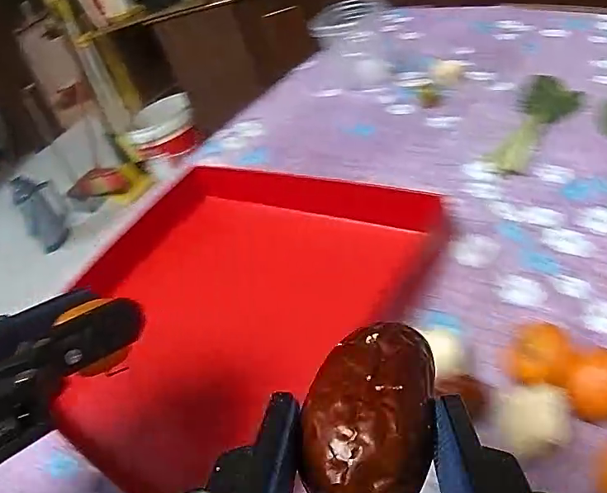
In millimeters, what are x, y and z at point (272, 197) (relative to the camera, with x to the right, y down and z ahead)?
(-25, -38, 395)

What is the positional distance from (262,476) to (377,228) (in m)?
0.268

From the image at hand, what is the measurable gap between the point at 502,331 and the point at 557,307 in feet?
0.113

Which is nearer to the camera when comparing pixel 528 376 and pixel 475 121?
pixel 528 376

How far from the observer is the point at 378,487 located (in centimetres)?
9.7

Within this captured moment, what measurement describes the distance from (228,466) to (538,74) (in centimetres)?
49.0

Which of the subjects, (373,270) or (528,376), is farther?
(373,270)

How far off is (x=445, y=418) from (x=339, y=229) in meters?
0.255

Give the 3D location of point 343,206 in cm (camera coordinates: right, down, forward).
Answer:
(2.7, -2.8, 35.3)

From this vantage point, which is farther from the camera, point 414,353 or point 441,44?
point 441,44

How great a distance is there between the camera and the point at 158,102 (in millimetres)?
2127

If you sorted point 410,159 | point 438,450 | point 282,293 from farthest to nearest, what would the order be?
point 410,159, point 282,293, point 438,450

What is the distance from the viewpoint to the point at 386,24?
0.667 m

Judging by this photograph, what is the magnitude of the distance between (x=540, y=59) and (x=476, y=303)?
13.75 inches

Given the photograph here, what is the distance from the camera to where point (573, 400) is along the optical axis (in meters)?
0.191

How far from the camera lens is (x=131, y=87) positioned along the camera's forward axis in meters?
2.116

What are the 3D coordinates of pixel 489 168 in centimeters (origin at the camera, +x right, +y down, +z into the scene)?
(13.8, -6.0, 35.9)

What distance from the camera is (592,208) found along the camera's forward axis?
0.293 metres

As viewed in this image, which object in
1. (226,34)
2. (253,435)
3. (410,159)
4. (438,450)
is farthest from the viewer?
(226,34)

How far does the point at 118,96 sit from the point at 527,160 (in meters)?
2.135

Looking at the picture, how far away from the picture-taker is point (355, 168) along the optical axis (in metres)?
0.414

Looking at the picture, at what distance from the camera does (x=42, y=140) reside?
134.97 inches

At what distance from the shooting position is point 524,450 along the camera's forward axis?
0.180 m
